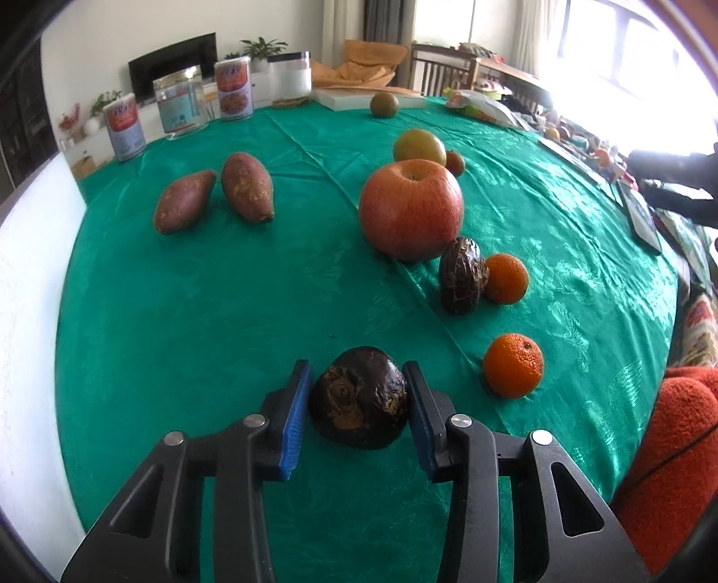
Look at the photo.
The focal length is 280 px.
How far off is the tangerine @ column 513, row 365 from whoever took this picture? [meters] Somewhere near 0.110 meters.
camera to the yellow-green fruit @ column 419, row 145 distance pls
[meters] Close to 0.219 meters.
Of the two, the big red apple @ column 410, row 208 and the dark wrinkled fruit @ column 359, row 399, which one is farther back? The big red apple is more distant.
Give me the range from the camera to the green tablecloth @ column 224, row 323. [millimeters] About 144 millimeters from the camera.
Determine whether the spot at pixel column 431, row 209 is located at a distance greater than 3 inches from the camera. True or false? True.
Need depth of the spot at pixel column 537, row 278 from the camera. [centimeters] 17.8 centimeters from the camera.
